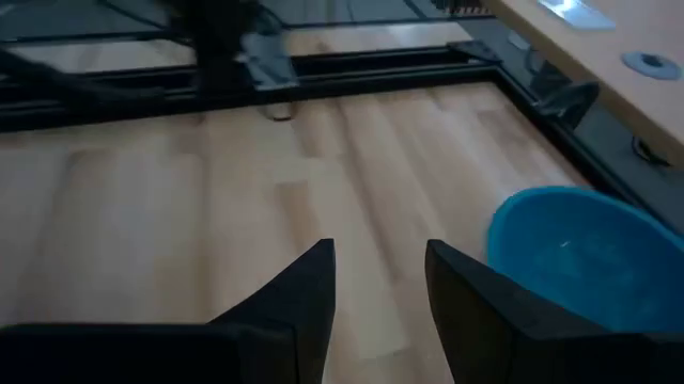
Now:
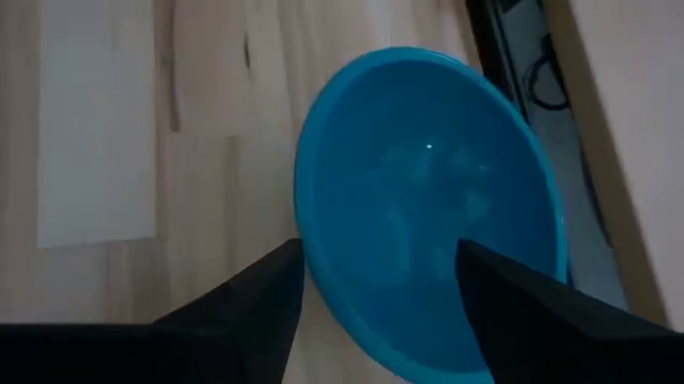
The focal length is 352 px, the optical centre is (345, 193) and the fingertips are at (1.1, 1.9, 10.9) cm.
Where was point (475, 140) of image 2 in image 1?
[599, 231]
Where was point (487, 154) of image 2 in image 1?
[614, 240]
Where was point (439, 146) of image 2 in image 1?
[573, 243]
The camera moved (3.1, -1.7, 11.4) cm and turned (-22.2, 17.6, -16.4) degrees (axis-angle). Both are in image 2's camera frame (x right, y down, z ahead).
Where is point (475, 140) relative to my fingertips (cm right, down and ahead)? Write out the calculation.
Same point in image 1: (599, 231)
Lens distortion: small, but the point shifts too little to triangulate reliably
Depth: about 20.2 cm
Right of the camera = (x - centre x) * depth / focal length = (475 - 345) * 20.2 / 352 = 7.5 cm
Down from the camera = (y - centre y) * depth / focal length = (140 - 193) * 20.2 / 352 = -3.0 cm
Offset = (right, down, depth) - fingertips = (7.5, -3.0, 20.2) - (1.1, 1.9, 10.9) = (6.4, -4.9, 9.3) cm
Between the fingers? no
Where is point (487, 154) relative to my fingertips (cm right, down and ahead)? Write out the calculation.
Same point in image 1: (614, 240)
Lens distortion: small, but the point shifts too little to triangulate reliably
Depth: about 20.2 cm
Right of the camera = (x - centre x) * depth / focal length = (487 - 345) * 20.2 / 352 = 8.1 cm
Down from the camera = (y - centre y) * depth / focal length = (154 - 193) * 20.2 / 352 = -2.2 cm
Offset = (right, down, depth) - fingertips = (8.1, -2.2, 20.2) - (1.1, 1.9, 10.9) = (7.0, -4.1, 9.3) cm
Between the fingers? no
